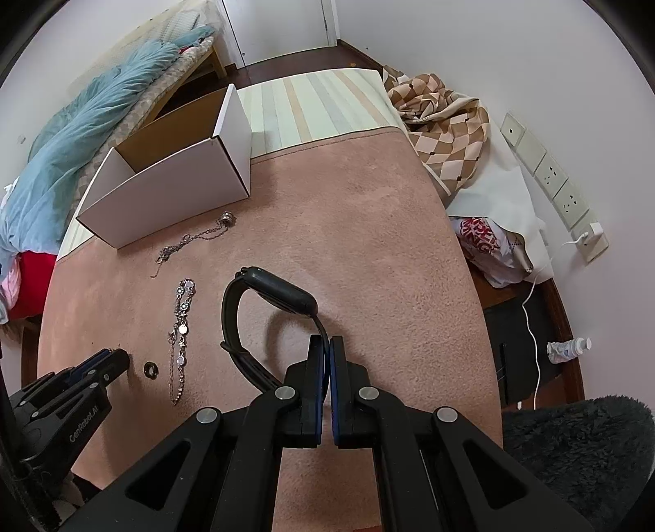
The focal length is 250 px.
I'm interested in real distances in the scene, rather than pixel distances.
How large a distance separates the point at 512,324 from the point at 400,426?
2.120 feet

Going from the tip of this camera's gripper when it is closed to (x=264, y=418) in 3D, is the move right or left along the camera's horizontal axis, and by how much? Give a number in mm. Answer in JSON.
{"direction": "left", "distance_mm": 20}

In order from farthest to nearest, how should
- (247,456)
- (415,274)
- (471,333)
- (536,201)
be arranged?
(536,201) > (415,274) > (471,333) > (247,456)

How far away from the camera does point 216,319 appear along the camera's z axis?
0.166 meters

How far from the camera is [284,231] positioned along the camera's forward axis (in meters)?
0.188

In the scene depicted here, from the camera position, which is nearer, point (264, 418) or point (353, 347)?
point (264, 418)

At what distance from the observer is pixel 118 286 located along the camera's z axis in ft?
0.637

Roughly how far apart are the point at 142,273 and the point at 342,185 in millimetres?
202

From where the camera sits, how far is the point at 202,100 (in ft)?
0.655

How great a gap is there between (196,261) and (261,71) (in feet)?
6.798

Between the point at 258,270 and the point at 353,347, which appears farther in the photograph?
the point at 353,347

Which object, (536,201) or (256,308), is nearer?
(256,308)

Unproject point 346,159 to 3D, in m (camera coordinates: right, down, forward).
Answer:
(0.019, -0.110, 0.214)

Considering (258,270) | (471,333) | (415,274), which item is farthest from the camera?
(415,274)

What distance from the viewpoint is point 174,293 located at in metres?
0.180

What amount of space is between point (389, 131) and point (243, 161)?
0.495ft

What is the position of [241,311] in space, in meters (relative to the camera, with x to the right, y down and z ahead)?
(-0.058, 0.023, 0.166)

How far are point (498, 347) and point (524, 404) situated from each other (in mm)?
177

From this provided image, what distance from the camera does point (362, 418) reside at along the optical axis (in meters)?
0.071

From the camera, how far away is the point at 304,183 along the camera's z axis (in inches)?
8.16

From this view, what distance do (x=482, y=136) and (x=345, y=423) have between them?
687 mm

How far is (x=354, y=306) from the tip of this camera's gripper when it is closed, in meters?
0.039

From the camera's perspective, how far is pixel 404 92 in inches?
21.73

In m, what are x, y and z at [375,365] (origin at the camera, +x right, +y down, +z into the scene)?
(0.029, 0.051, 0.142)

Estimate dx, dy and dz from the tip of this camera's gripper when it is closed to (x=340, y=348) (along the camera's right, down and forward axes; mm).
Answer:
(5, -6, -21)

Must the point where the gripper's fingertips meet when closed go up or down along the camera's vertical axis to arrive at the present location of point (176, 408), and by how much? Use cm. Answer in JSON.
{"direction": "down", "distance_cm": 5.7}

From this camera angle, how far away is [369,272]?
0.545 ft
